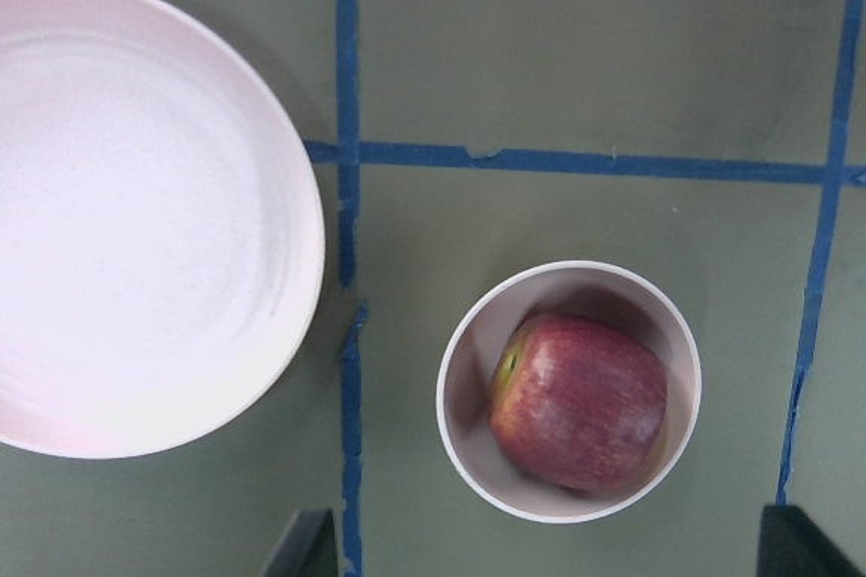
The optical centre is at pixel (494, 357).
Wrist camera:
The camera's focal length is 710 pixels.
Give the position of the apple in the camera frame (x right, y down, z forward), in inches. (1.4, 0.7, 11.5)
